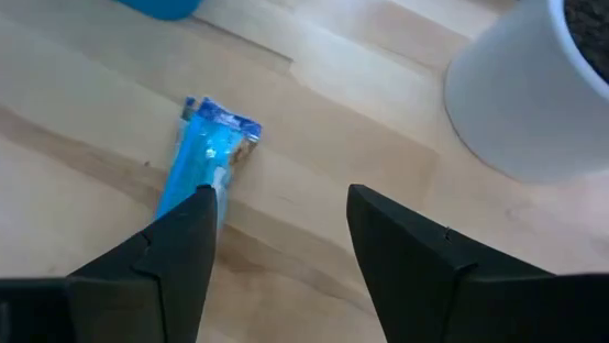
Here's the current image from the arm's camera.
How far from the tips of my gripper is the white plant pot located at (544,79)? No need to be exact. approximately 129 millimetres
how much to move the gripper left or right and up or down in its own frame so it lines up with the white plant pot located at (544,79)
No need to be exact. right: 112 millimetres, up: 28 millimetres
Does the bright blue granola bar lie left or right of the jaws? left
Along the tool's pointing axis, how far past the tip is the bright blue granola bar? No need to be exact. approximately 59 millimetres
